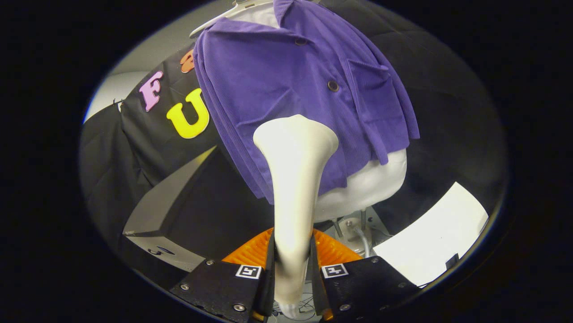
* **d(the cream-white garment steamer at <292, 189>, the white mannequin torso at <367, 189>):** 239 mm.
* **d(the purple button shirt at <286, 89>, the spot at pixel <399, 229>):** 1172 mm.
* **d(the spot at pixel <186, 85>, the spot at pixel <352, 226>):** 1516 mm.
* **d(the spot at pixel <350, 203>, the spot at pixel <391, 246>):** 287 mm.
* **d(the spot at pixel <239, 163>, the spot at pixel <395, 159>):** 342 mm.
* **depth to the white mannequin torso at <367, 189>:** 289 mm.
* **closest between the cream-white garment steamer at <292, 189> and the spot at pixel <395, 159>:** The cream-white garment steamer at <292, 189>.
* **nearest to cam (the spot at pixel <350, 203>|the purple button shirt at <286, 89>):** The purple button shirt at <286, 89>.
